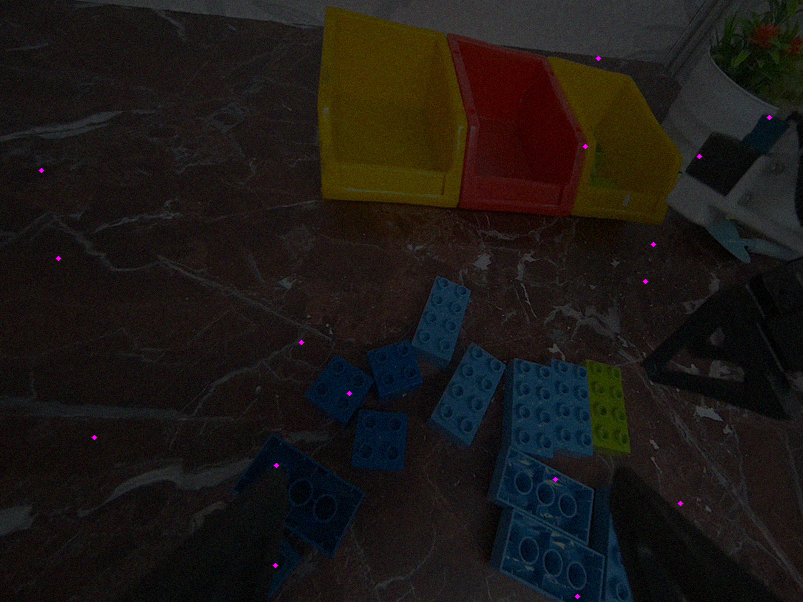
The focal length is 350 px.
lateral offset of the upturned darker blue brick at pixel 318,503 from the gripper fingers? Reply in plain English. 0.071 meters to the left to line up with the upturned darker blue brick at pixel 318,503.
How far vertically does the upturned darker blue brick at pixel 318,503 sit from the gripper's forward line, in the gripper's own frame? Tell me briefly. A correction of 0.099 meters down.
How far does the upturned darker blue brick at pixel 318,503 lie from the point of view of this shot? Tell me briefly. Its depth is about 0.194 meters.
